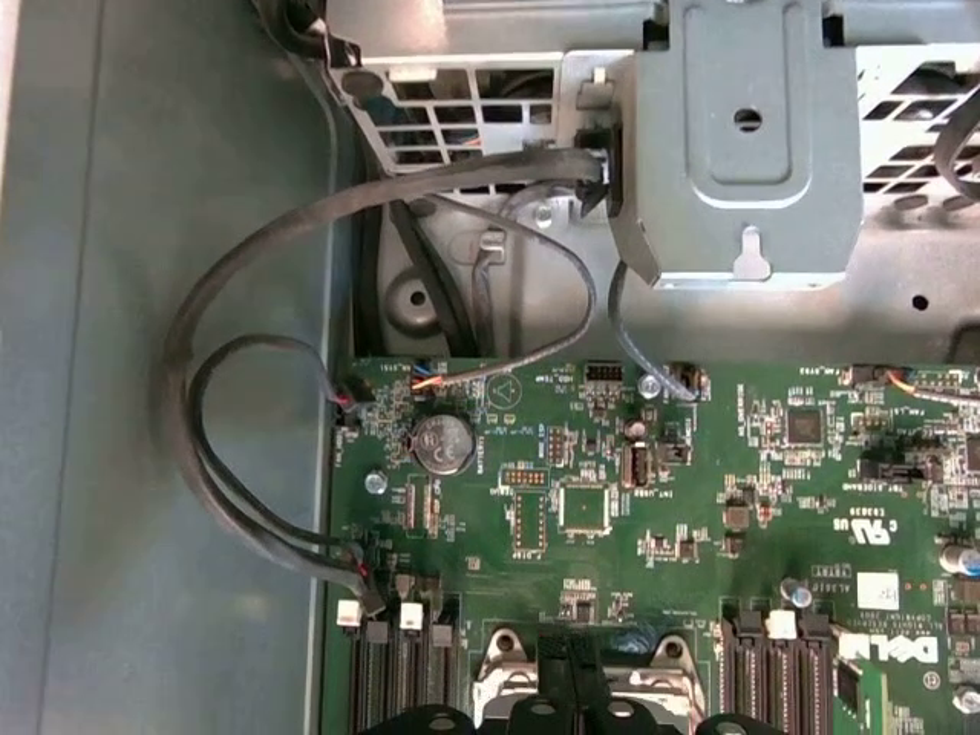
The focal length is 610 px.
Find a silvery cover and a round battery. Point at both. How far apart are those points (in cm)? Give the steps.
Silvery cover: pixel (509, 674), depth ≈ 19.9 cm
Round battery: pixel (446, 444), depth ≈ 20.7 cm
Gap across the image ≈ 7.8 cm
Depth gap = 20.7 - 19.9 = 0.8 cm
Distance = √(gap across the image² + depth gap²) = √(7.8² + 0.8²) = 7.8 cm
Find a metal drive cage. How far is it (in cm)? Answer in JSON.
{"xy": [751, 138], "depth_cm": 13.2}
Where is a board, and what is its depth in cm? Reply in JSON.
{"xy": [613, 507], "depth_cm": 20.7}
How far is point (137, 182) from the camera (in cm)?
11.3
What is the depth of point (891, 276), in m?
0.221
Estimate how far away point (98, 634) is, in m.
0.104
